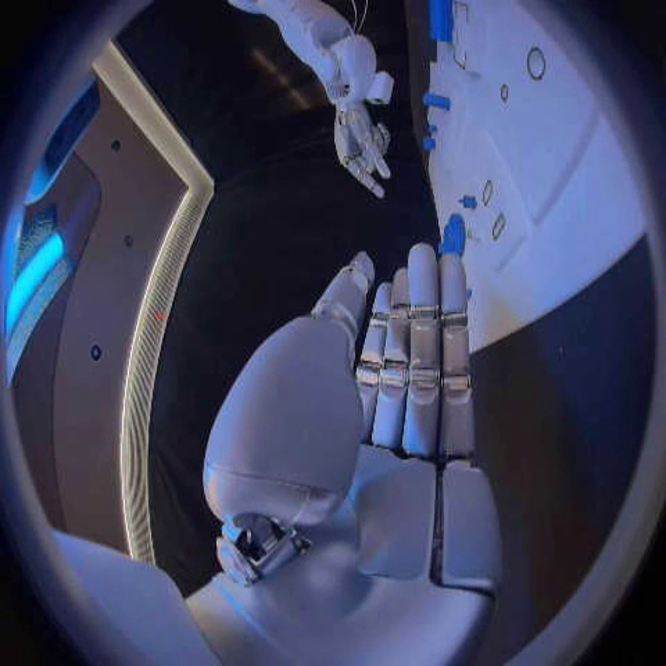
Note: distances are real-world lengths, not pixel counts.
A straight line from pixel column 251, row 232 to pixel column 258, row 243 would be 12.0 centimetres long.
Pixel column 287, row 283 appears at a camera distance of 79.3 centimetres.
In this image, the depth of pixel column 197, row 243 is roughly 122.8 centimetres.
The depth of pixel column 258, row 243 is 93.2 centimetres.
